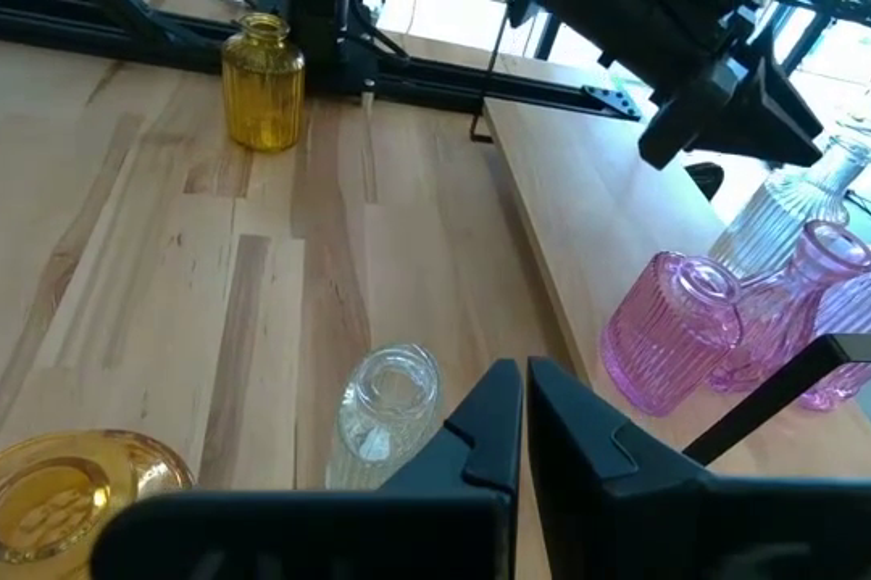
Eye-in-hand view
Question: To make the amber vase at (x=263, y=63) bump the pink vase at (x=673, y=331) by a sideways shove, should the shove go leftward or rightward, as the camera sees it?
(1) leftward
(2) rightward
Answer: (2)

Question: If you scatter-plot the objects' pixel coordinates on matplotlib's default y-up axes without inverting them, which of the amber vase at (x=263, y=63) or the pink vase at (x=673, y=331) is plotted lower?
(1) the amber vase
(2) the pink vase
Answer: (1)

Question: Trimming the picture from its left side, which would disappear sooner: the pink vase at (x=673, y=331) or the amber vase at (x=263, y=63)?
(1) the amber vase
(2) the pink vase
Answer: (1)

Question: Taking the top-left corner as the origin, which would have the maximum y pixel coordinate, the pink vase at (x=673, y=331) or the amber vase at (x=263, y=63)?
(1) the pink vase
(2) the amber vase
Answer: (1)

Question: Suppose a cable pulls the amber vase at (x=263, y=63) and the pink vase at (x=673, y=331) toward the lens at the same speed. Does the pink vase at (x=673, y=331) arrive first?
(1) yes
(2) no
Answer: (1)

